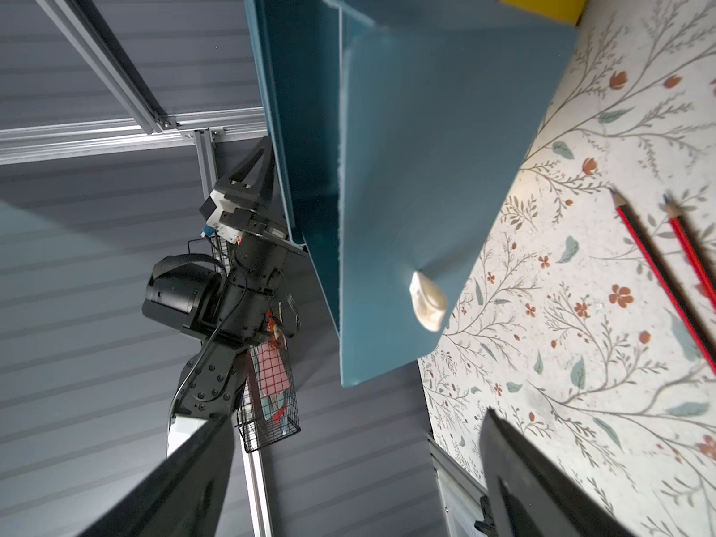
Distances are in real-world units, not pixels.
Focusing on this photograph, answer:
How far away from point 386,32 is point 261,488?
0.735m

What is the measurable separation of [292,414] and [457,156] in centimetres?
51.7

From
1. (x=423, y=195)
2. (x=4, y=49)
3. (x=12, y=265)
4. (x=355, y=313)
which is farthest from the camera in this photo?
(x=12, y=265)

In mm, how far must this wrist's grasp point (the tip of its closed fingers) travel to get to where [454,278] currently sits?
83

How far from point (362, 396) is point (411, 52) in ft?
2.272

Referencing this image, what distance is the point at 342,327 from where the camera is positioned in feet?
0.466

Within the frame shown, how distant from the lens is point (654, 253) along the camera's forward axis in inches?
7.72

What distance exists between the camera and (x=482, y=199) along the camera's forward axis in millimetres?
114

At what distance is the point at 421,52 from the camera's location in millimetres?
67

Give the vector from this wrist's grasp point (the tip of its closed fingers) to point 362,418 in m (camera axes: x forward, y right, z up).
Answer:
(0.582, 0.008, -0.264)

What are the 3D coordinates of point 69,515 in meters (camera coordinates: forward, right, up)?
(0.553, -0.523, -0.418)

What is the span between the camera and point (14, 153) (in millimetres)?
591

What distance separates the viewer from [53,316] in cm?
58.3

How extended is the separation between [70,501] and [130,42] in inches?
29.61

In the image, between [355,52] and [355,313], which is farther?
[355,313]

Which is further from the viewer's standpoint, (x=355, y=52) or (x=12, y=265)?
(x=12, y=265)

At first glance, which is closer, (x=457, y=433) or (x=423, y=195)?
(x=423, y=195)

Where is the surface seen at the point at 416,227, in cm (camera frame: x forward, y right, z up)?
(11.2, 2.2, 1.4)

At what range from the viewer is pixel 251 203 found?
304mm

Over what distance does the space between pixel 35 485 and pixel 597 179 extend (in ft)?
3.051

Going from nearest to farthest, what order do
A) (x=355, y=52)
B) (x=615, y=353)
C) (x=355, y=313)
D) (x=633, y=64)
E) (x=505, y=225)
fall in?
(x=355, y=52), (x=355, y=313), (x=633, y=64), (x=615, y=353), (x=505, y=225)

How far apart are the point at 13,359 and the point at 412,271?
31.84 inches

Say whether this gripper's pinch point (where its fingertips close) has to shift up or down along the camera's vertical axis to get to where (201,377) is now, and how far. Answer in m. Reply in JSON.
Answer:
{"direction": "down", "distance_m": 0.057}

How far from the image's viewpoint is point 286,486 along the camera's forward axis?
634mm

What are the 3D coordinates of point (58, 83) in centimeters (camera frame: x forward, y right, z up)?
(51.1, -51.4, 29.7)

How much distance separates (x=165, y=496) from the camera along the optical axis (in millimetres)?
64

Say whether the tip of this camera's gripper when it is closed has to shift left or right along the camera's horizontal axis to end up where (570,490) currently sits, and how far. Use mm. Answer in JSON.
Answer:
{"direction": "right", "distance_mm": 46}
